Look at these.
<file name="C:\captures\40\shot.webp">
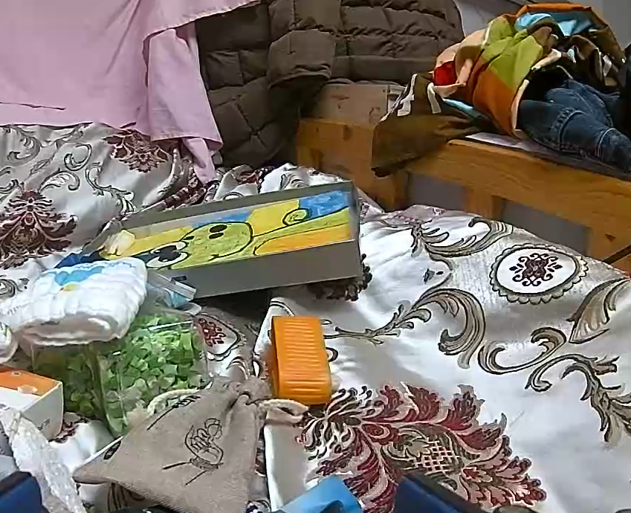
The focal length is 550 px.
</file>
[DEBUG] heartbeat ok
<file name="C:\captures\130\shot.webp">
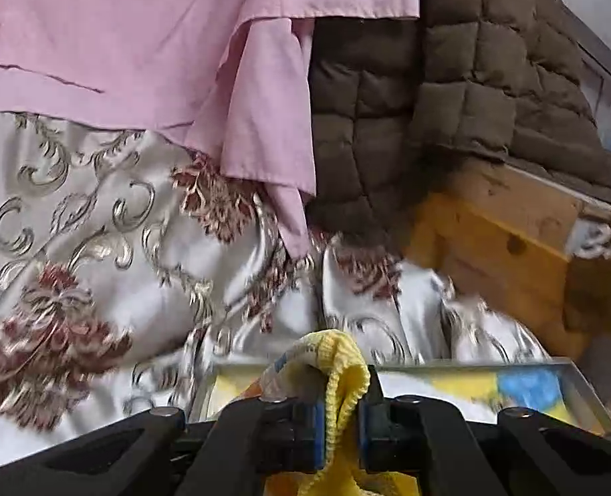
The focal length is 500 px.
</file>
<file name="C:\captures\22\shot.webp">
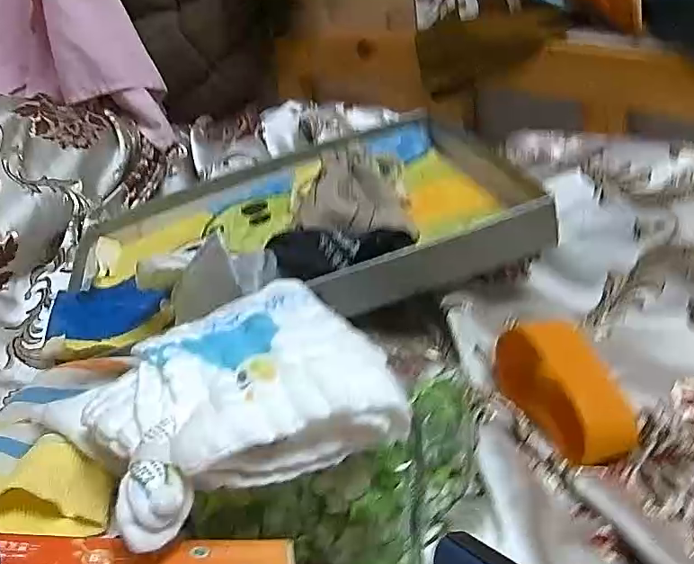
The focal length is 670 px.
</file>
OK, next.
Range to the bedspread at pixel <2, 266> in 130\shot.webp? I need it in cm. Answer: 40.7
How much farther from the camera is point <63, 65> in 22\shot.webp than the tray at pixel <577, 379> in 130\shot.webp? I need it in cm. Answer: 40.9
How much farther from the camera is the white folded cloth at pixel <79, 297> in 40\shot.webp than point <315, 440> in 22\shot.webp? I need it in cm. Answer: 12.4
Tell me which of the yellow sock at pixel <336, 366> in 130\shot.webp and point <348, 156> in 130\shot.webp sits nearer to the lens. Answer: yellow sock at pixel <336, 366> in 130\shot.webp
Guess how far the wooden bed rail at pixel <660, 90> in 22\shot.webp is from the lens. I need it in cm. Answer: 55.0
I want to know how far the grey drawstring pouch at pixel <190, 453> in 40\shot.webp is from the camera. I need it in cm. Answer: 29.3
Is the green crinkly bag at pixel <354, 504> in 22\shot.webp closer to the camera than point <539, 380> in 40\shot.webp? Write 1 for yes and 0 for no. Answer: 1
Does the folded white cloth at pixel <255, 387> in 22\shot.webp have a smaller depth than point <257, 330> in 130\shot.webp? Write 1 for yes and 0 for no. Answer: 1
